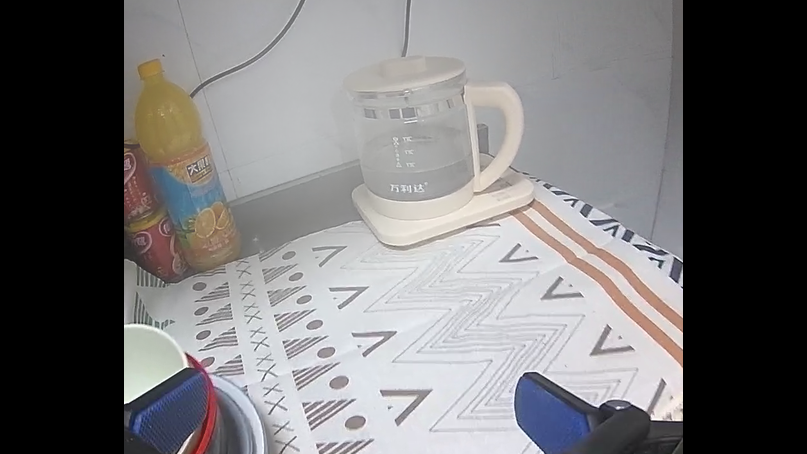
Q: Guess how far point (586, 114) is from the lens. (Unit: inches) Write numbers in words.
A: Thirty-six inches
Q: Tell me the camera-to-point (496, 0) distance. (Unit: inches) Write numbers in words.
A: Twenty-eight inches
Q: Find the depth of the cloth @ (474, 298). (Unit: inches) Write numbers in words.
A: Twenty inches
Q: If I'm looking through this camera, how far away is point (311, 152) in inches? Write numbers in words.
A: Twenty-eight inches
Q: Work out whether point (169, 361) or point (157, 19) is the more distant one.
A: Point (157, 19)
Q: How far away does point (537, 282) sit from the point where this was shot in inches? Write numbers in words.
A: Twenty inches
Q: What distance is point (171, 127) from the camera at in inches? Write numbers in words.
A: Twenty inches
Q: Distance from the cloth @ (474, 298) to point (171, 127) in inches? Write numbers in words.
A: Sixteen inches
